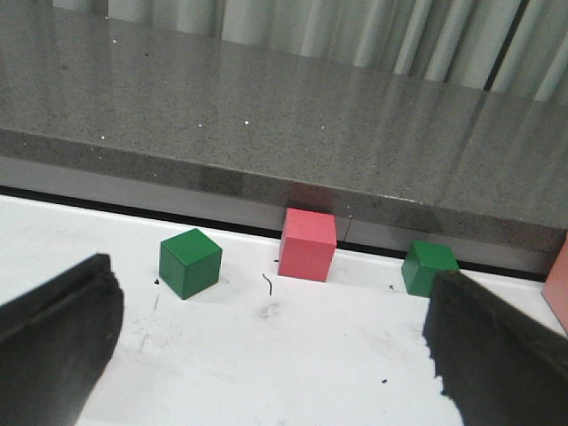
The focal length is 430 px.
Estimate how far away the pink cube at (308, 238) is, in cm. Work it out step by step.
Physical size ≈ 8.0 cm
Opposite edges: (302, 277), (313, 212)
Size in pixels = √((313 - 302)² + (277 - 212)²) = 66 px
Distance from the camera = focal length · physical size / size in pixels = 430 · 8.0 / 66 = 52.1 cm
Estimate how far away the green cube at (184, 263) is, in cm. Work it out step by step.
Physical size ≈ 7.3 cm
Opposite edges: (160, 276), (219, 247)
Size in pixels = √((219 - 160)² + (276 - 247)²) = 66 px
Distance from the camera = focal length · physical size / size in pixels = 430 · 7.3 / 66 = 47.6 cm
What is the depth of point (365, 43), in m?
1.058
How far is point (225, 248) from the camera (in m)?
0.543
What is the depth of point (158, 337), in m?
0.417
